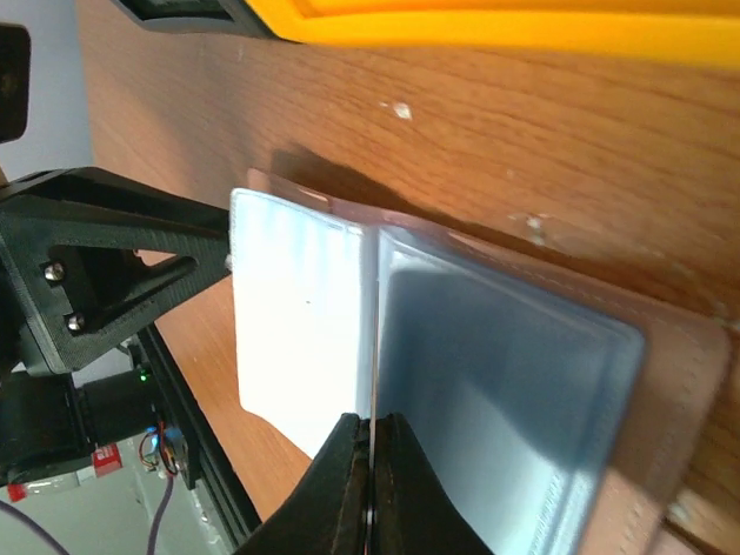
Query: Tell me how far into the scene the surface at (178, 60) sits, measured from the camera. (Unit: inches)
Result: About 9.7 inches.
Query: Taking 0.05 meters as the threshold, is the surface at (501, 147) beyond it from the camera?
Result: Yep.
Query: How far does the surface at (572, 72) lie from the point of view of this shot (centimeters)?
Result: About 8.3 centimeters from the camera.
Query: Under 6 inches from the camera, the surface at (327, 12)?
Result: Yep.
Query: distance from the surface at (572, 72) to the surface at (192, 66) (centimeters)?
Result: Roughly 20.8 centimeters.
